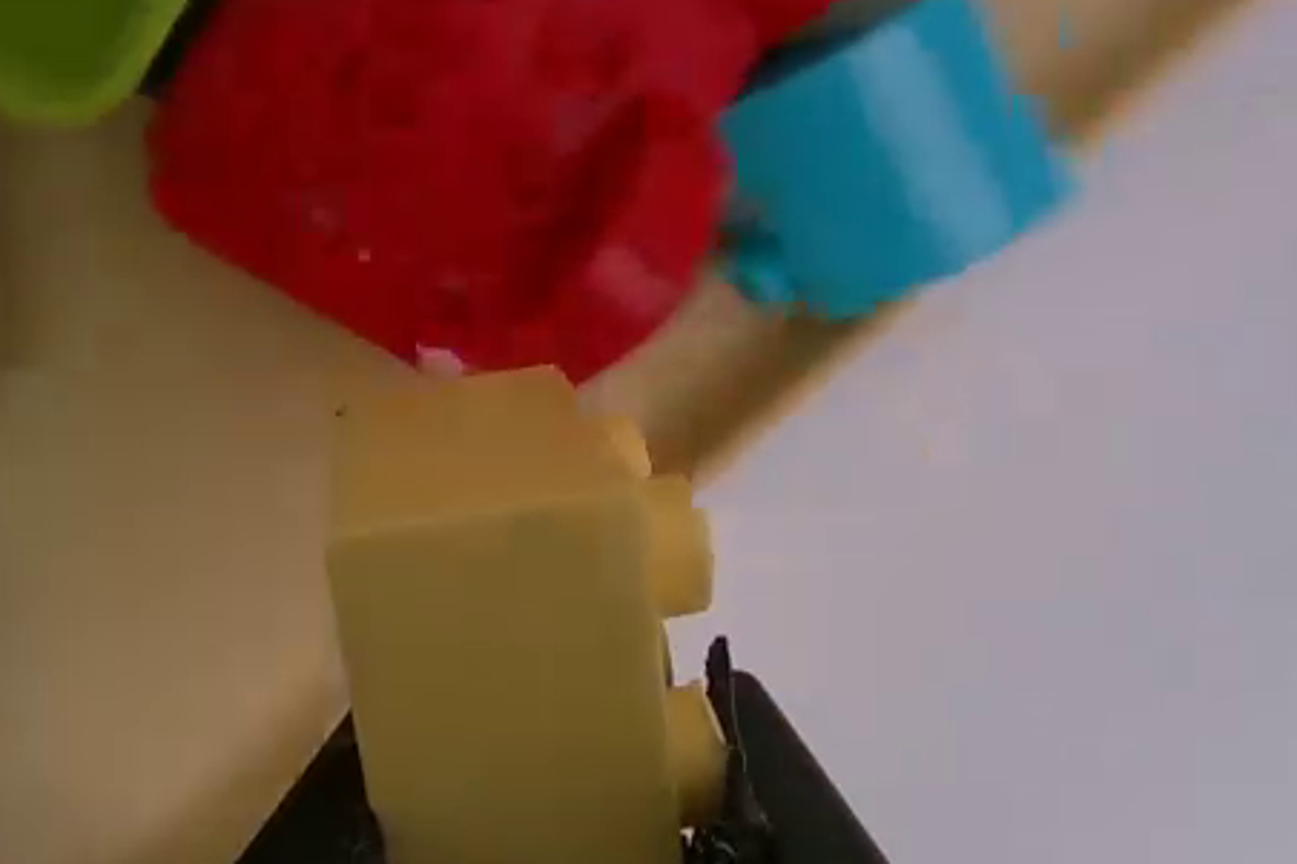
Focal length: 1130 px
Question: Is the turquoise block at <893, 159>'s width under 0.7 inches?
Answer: no

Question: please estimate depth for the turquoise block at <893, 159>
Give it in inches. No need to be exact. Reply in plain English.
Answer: 5 inches from the camera.

